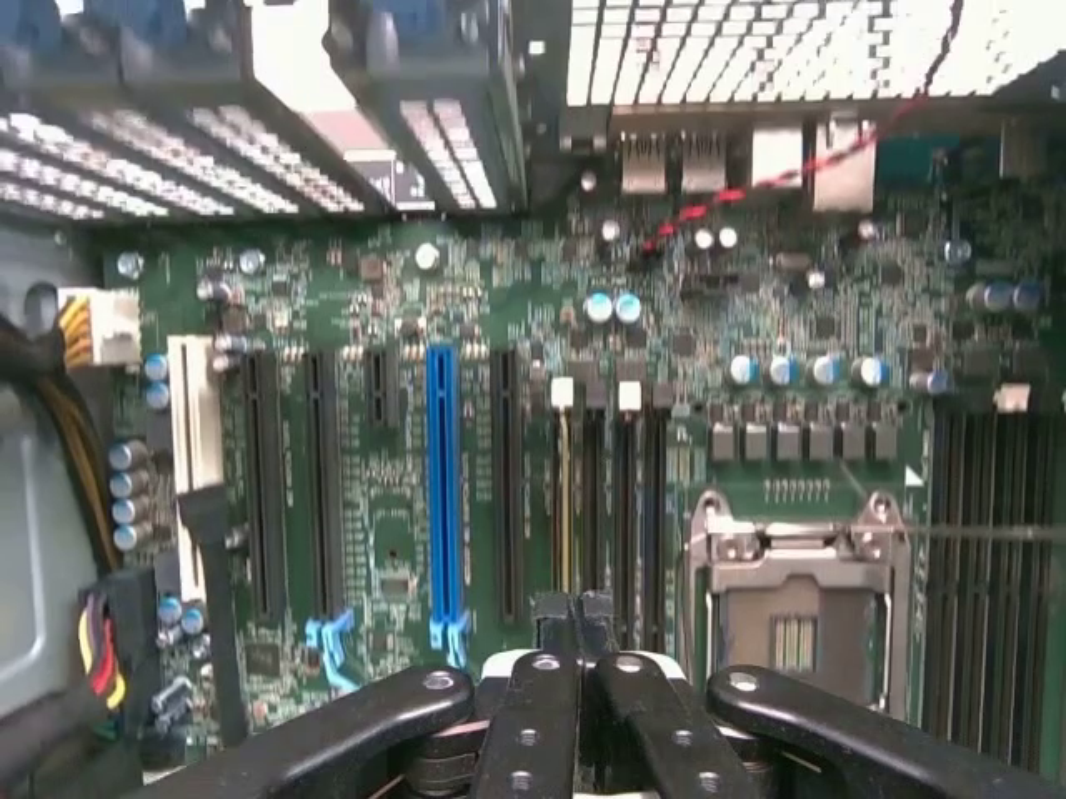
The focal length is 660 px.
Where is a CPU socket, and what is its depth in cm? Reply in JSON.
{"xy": [798, 621], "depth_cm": 21.9}
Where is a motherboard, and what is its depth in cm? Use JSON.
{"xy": [402, 551], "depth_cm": 22.5}
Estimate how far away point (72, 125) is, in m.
0.12
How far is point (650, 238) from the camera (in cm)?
19.4
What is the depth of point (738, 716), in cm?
9.4
